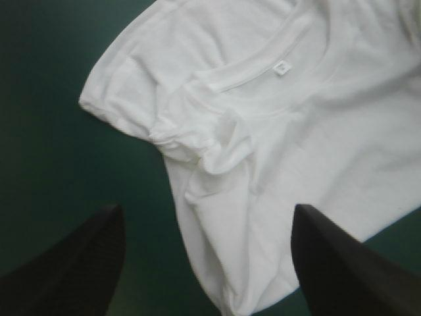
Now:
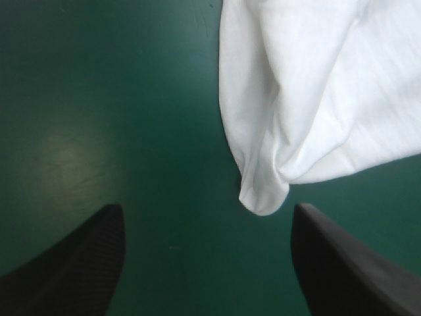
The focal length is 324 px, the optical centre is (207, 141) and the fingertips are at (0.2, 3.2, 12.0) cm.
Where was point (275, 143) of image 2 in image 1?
[229, 295]
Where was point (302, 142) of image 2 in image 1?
[246, 288]
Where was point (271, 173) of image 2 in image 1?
[232, 315]
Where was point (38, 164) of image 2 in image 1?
out of view
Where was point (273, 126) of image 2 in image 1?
[225, 283]
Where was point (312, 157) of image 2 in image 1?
[257, 294]
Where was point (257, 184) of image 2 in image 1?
out of view
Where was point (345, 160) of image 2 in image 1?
[285, 282]
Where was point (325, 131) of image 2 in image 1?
[262, 271]
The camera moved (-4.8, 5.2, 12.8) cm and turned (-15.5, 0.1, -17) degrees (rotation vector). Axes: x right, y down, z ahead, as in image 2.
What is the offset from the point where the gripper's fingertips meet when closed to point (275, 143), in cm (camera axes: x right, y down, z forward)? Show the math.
Match in image 1: (229, 295)
Lens distortion: small
With the camera's turn undone = (229, 295) rotated by (15.5, -0.1, 17) degrees = (197, 198)
Parallax in x = 197 − 275 = -78 px
Pixels from centre = 197 − 207 = -10 px
Depth = (focal length × move right − pixels from centre × move ahead) / parallax = (324 × (-4.8) − (-10) × 12.8) / (-78) = (-1555.2 − (-128)) / (-78) = -1427.2 / (-78) = 18.3 cm
Right of the camera = (x − centre x) × depth / focal length = (275 − 207) × 18.3 / 324 = 3.8 cm
Down from the camera = (y − centre y) × depth / focal length = (143 − 141) × 18.3 / 324 = 0.1 cm
Offset = (right, down, depth) − fingertips = (3.8, 0.1, 18.3) − (0.2, 3.2, 12.0) = (3.6, -3.1, 6.3) cm
If I closed now, would that point be between the fingertips? no
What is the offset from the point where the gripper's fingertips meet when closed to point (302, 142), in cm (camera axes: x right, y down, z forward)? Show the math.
Match in image 1: (246, 288)
Lens distortion: small
With the camera's turn undone = (246, 288) rotated by (15.5, -0.1, 17) degrees = (214, 197)
Parallax in x = 214 − 302 = -88 px
Pixels from centre = 214 − 207 = 7 px
Depth = (focal length × move right − pixels from centre × move ahead) / parallax = (324 × (-4.8) − 7 × 12.8) / (-88) = (-1555.2 − 89.6) / (-88) = -1644.8 / (-88) = 18.7 cm
Right of the camera = (x − centre x) × depth / focal length = (302 − 207) × 18.7 / 324 = 5.5 cm
Down from the camera = (y − centre y) × depth / focal length = (142 − 141) × 18.7 / 324 = 0.1 cm
Offset = (right, down, depth) − fingertips = (5.5, 0.1, 18.7) − (0.2, 3.2, 12.0) = (5.3, -3.1, 6.7) cm
If I closed now, would that point be between the fingertips? no
